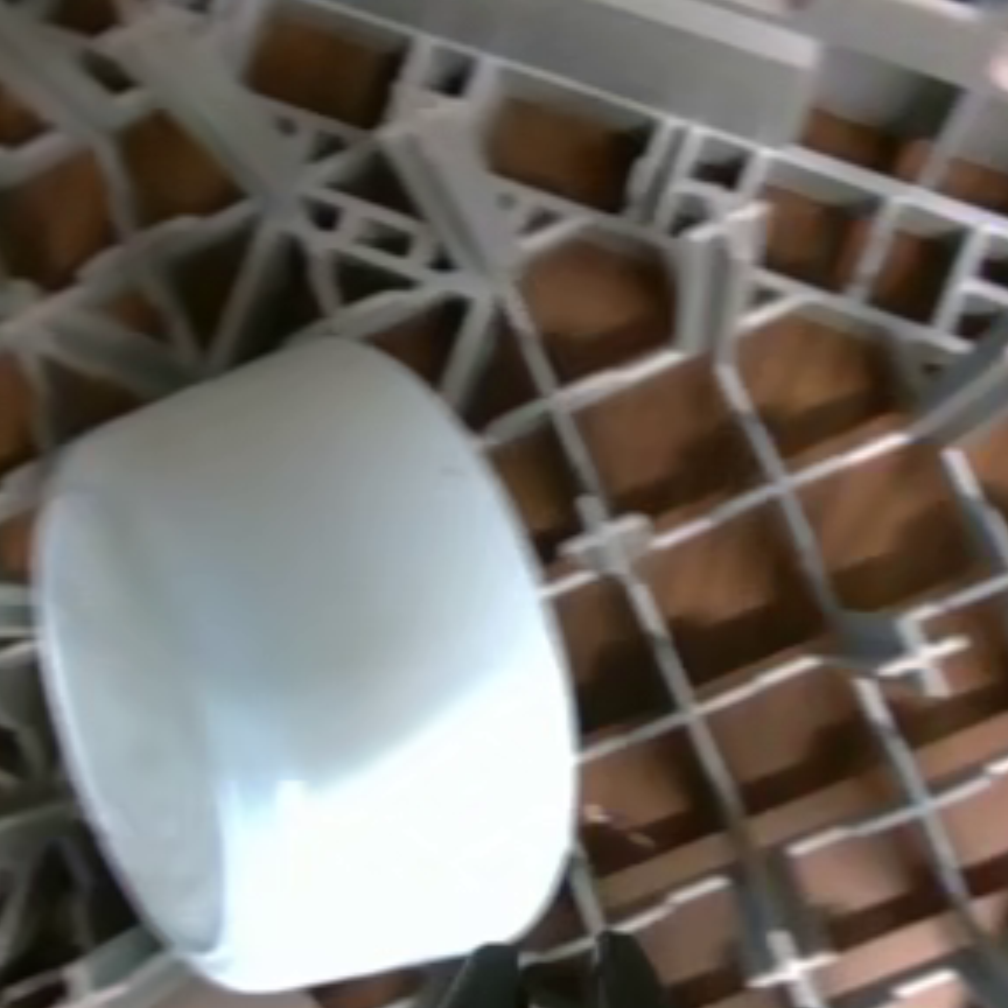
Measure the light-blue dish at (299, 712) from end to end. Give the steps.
True size ≈ 10.2 cm
Edges: (212, 380), (396, 968)
Size in the image = √((396 - 212)² + (968 - 380)²) = 616 px
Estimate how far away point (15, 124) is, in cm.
28.4
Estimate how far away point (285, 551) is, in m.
0.165
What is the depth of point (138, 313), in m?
0.277
